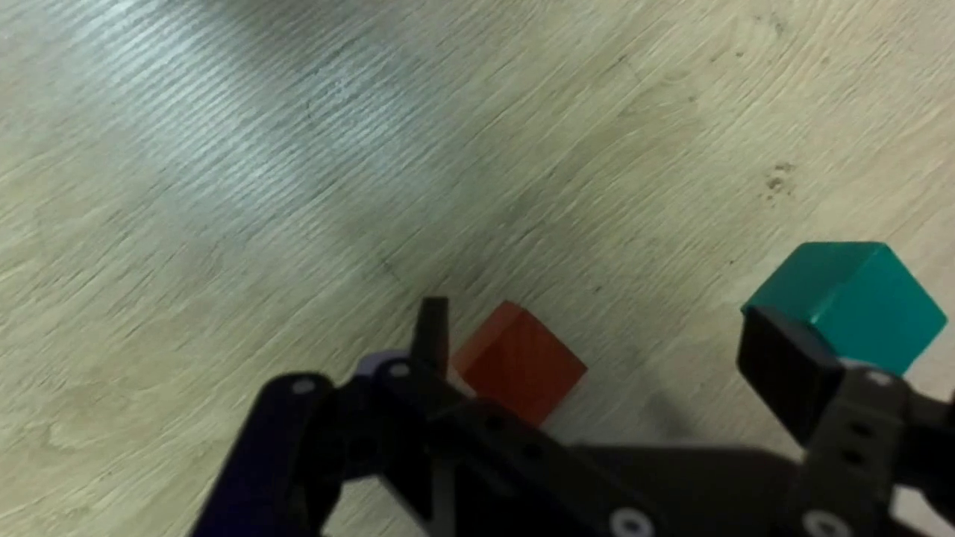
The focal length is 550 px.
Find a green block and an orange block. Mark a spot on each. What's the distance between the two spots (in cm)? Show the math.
Green block: at (840, 286), depth ≈ 24.0 cm
Orange block: at (515, 364), depth ≈ 23.1 cm
Gap in the image plane ≈ 14.6 cm
Depth gap = 24.0 − 23.1 = 0.9 cm
Total distance = √(gap in the image plane² + depth gap²) = √(14.6² + 0.9²) = 14.6 cm
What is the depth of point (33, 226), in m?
0.23
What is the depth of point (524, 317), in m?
0.23
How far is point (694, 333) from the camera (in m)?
0.28
